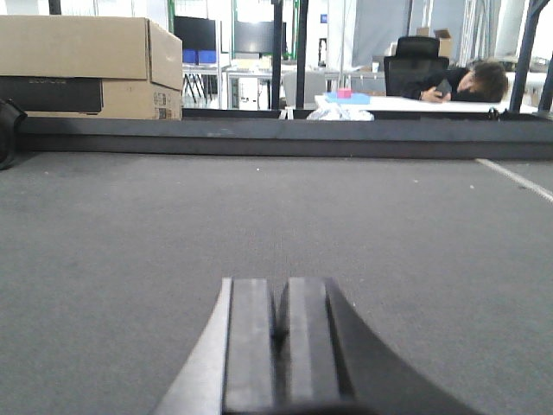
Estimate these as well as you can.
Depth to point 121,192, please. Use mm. 712 millimetres
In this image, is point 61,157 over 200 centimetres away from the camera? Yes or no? no
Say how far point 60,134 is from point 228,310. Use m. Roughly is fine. 0.99 metres
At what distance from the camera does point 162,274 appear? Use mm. 461 millimetres
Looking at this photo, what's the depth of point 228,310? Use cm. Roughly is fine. 10 centimetres
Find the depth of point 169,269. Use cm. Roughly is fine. 47 centimetres
